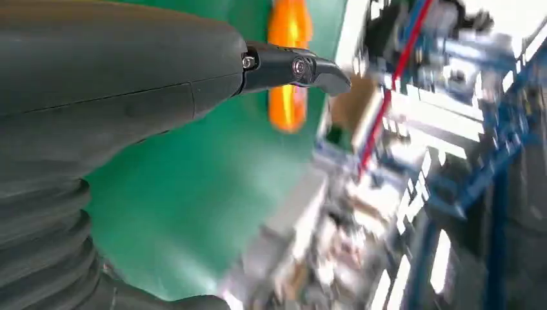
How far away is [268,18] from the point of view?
0.48 m

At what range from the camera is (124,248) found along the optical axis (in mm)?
381

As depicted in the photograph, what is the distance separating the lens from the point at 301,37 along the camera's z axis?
1.497ft

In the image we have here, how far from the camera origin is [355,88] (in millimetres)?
1061

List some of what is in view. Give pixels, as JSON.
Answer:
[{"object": "bottle", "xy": [286, 111]}]

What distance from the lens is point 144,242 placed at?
415 mm

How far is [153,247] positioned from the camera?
0.44 metres
